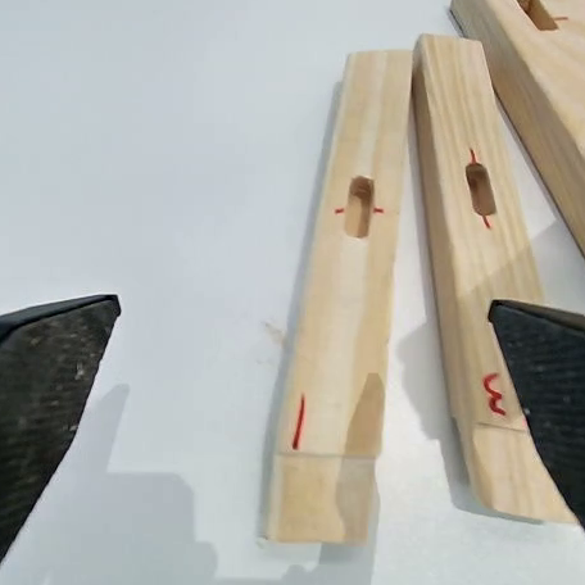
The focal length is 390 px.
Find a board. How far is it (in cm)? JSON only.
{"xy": [327, 448], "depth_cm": 13.2}
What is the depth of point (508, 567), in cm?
13.6
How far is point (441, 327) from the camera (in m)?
0.168
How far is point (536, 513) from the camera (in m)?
0.125
